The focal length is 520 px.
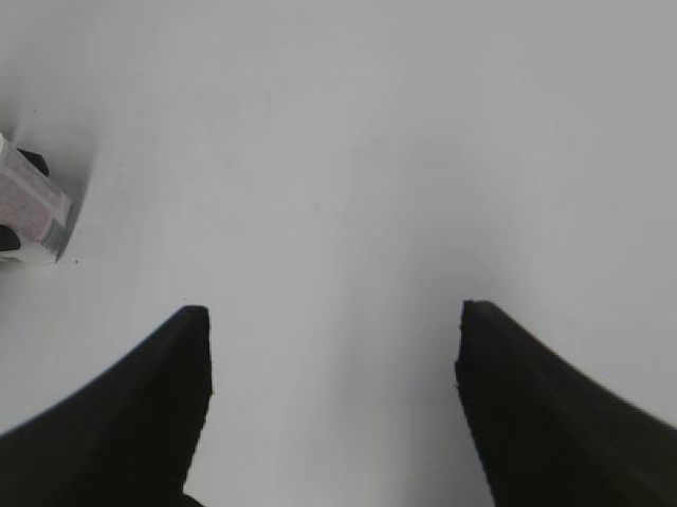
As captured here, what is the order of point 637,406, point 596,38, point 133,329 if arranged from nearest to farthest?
point 637,406 < point 133,329 < point 596,38

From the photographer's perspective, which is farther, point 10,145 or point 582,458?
point 10,145

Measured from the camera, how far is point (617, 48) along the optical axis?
44.5cm

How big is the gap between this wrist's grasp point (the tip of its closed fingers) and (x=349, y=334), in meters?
0.240

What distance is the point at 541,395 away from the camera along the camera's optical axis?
0.081 metres

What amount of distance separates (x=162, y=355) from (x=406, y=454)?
10.48 inches

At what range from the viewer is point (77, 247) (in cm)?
40.2

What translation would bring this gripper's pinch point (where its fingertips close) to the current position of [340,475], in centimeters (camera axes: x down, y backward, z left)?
(12.3, -19.9, -0.1)

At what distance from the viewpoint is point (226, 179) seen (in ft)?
1.374

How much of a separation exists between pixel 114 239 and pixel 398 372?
23.7 centimetres

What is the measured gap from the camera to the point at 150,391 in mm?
87

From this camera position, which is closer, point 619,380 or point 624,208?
point 619,380

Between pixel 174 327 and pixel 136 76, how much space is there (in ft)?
1.416

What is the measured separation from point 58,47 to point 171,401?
511 mm

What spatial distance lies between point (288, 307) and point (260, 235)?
6.3 centimetres

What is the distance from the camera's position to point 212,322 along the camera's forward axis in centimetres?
36.8

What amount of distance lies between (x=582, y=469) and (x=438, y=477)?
0.277 m

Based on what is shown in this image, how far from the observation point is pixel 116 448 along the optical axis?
0.241 ft

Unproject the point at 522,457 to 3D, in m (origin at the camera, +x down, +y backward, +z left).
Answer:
(0.038, -0.088, -0.030)

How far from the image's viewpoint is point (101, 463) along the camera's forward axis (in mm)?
68

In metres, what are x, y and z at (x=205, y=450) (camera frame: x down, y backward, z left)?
(0.138, -0.332, 0.086)

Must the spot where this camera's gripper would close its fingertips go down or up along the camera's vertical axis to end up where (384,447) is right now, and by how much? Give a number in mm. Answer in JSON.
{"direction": "down", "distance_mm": 108}

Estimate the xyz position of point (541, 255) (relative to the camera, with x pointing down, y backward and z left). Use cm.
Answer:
(1.5, -37.0, -14.2)

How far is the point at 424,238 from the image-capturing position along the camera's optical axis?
38.3 centimetres

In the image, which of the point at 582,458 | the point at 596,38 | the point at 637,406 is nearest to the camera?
the point at 582,458

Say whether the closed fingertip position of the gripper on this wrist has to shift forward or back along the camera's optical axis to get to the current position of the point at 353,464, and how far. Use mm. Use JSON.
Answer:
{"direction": "forward", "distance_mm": 201}
